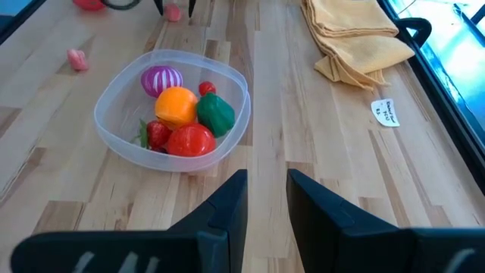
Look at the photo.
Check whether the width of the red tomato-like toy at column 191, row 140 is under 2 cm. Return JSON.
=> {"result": false}
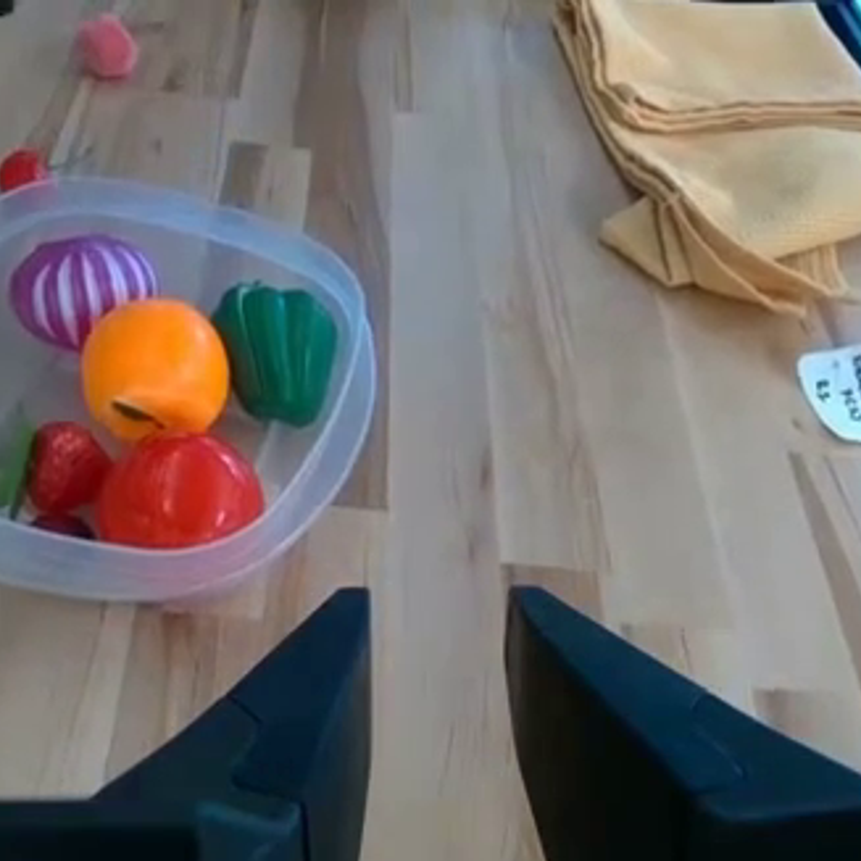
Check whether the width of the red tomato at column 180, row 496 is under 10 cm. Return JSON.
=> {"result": true}
